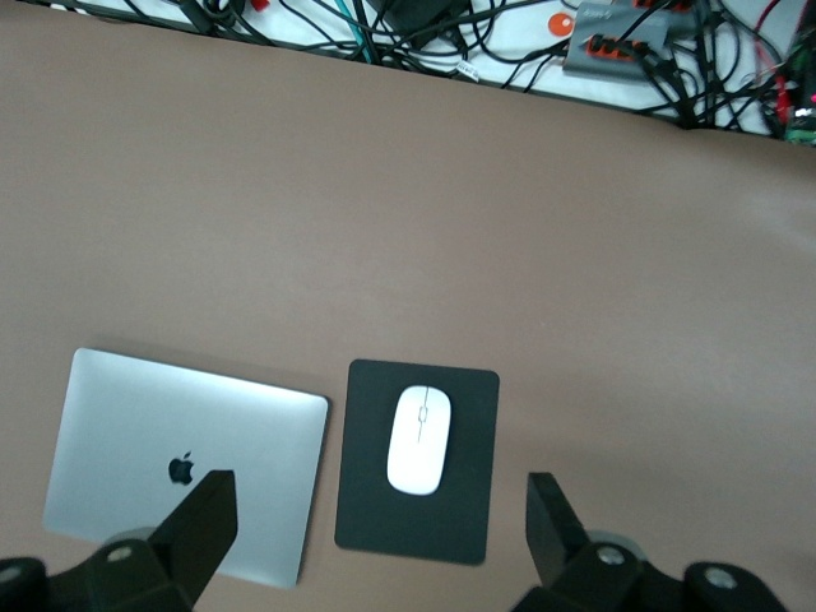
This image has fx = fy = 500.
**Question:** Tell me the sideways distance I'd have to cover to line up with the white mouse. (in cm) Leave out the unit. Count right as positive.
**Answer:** +2

